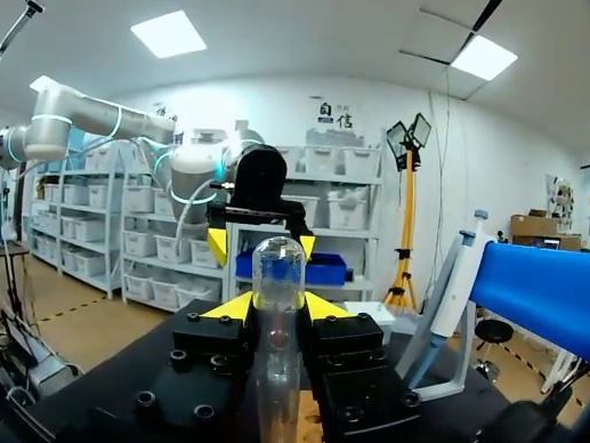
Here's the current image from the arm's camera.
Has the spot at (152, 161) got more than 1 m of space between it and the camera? no
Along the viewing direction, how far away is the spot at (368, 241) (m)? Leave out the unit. 2.21
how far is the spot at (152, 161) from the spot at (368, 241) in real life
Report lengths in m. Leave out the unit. 1.99
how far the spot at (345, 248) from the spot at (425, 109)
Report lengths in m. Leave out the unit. 1.83
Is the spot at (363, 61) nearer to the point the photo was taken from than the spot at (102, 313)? no
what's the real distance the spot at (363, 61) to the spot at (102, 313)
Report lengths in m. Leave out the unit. 3.51
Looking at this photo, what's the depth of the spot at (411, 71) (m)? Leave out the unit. 1.96
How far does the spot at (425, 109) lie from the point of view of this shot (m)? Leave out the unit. 2.25
